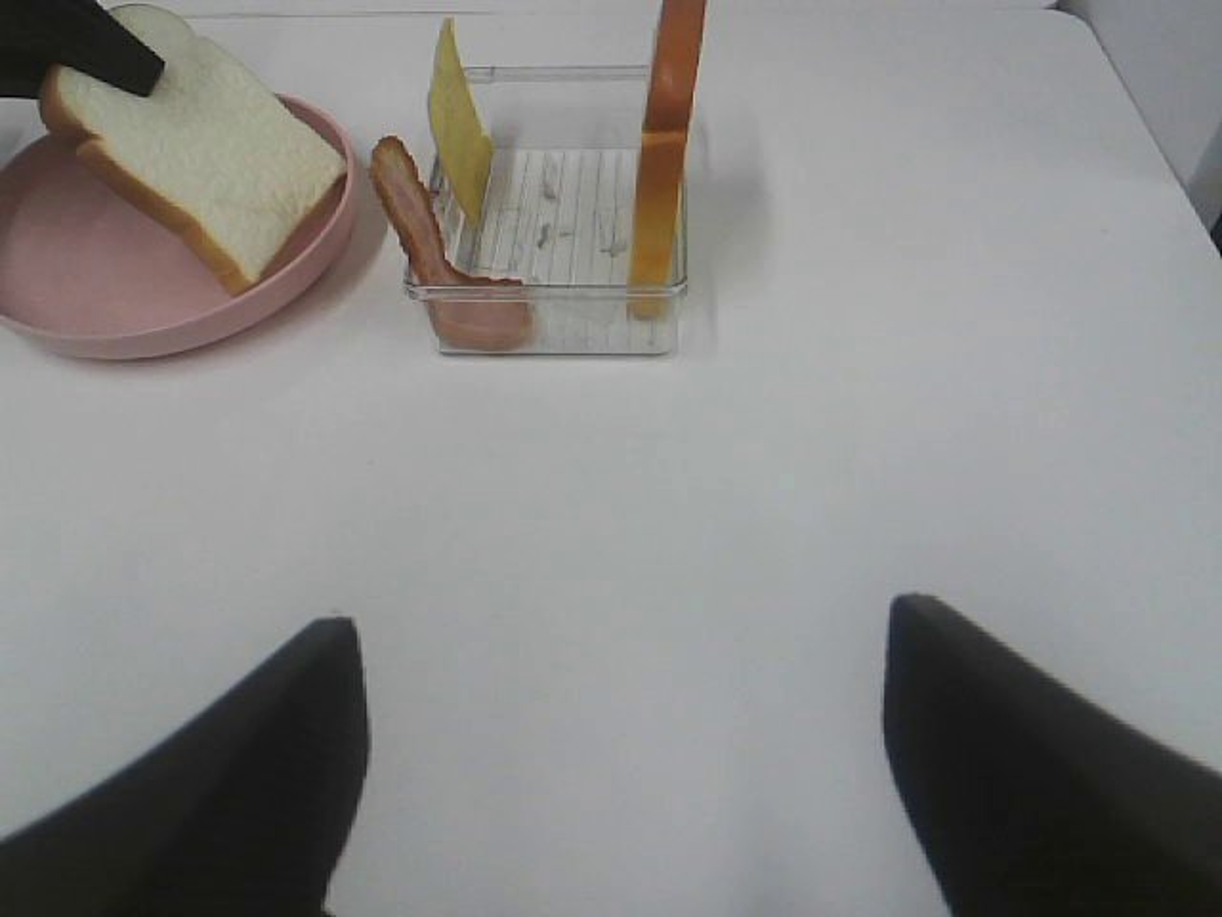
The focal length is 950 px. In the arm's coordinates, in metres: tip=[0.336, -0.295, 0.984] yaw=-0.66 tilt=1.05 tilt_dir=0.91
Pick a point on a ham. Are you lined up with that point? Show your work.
Ham: pixel (430, 241)
Going straight down, the gripper lands: below the picture
Error right in the picture: about -0.075 m
Error up in the picture: about 0.292 m
Picture right, in the arm's axes = (cos(yaw), sin(yaw)) = (cos(-0.66), sin(-0.66)) = (0.790, -0.613)
Picture up, in the arm's axes = (-sin(yaw), cos(yaw)) = (0.613, 0.790)
Move = error right * picture right + error up * picture up = -0.075 * (0.790, -0.613) + 0.292 * (0.613, 0.790) = (0.120, 0.277) m
Goal = tip + move = (0.336, -0.295) + (0.120, 0.277) = (0.456, -0.018) m
Distance to move = sqrt(0.120^2 + 0.277^2) = 0.302 m
Lined up (within 0.02 m)? 0.302 >= 0.02, so no
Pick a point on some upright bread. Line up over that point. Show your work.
Upright bread: pixel (671, 136)
Going straight down, the gripper lands: below the picture
Error right in the picture: about 0.031 m
Error up in the picture: about 0.300 m
Picture right, in the arm's axes = (cos(yaw), sin(yaw)) = (cos(-0.66), sin(-0.66)) = (0.790, -0.613)
Picture up, in the arm's axes = (-sin(yaw), cos(yaw)) = (0.613, 0.790)
Move = error right * picture right + error up * picture up = 0.031 * (0.790, -0.613) + 0.300 * (0.613, 0.790) = (0.208, 0.218) m
Goal = tip + move = (0.336, -0.295) + (0.208, 0.218) = (0.544, -0.077) m
Distance to move = sqrt(0.208^2 + 0.218^2) = 0.301 m
Lined up to begin with (within 0.02 m)? 0.301 >= 0.02, so no
